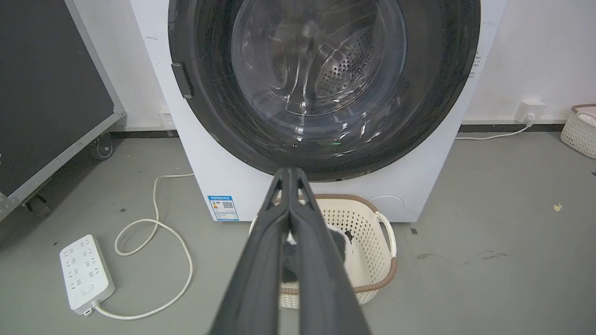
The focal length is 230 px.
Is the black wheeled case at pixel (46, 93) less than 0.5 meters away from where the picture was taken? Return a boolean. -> false
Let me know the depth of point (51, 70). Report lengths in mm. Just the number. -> 749
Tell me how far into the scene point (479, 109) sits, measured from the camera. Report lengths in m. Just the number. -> 0.984
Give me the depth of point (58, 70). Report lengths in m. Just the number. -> 0.777
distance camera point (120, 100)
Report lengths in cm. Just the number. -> 105.4
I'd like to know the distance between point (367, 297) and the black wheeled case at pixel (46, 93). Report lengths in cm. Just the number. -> 116.8
